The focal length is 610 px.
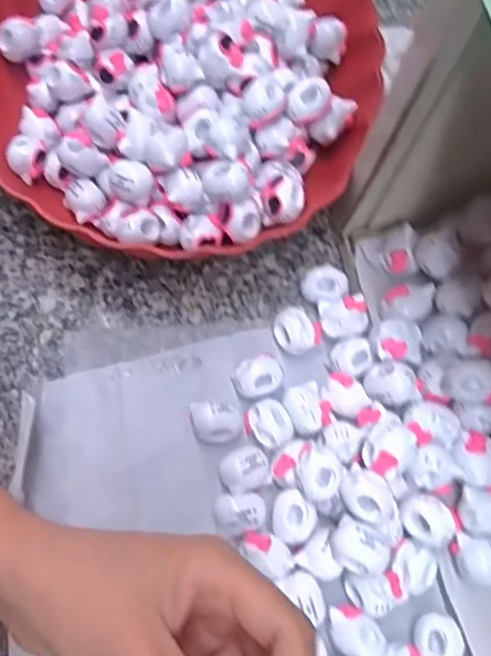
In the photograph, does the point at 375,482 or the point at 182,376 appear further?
the point at 182,376

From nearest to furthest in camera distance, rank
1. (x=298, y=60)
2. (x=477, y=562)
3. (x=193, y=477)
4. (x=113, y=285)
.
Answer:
(x=477, y=562), (x=193, y=477), (x=113, y=285), (x=298, y=60)

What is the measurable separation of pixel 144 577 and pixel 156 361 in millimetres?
153

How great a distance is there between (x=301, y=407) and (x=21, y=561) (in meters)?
0.163

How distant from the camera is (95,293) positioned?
35.0cm

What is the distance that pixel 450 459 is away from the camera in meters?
0.295

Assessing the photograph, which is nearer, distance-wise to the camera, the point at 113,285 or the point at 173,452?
the point at 173,452

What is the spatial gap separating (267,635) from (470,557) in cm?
13.7

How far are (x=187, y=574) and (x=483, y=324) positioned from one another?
0.644ft

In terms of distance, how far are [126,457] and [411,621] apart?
0.159m

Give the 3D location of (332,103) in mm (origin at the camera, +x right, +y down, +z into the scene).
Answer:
(47, -127, 369)

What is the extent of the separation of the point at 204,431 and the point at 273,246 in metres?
0.125

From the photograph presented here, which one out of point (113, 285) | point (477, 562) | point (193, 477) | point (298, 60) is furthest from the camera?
point (298, 60)

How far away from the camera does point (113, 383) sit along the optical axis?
0.324 metres

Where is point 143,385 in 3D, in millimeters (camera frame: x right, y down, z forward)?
(-57, 32, 326)

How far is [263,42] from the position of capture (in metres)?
0.385

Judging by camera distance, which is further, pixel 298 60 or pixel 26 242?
pixel 298 60

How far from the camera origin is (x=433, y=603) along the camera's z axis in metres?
0.296

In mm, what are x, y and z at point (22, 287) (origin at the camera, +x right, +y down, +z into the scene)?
(-132, -23, 346)

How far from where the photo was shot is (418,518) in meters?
0.294

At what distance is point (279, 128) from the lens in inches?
14.07

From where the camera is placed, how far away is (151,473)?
0.315 meters

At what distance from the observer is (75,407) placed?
318 millimetres
